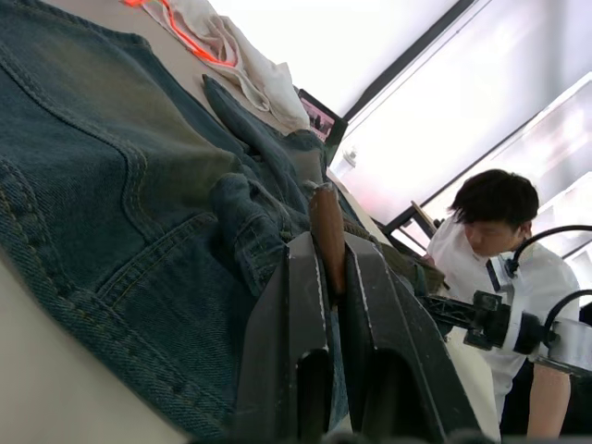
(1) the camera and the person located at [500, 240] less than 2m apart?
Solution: Yes.
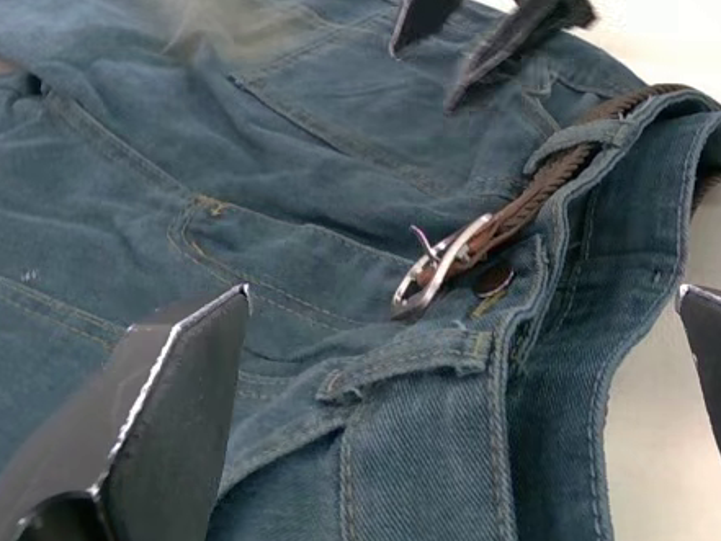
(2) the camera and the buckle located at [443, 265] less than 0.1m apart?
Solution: No.
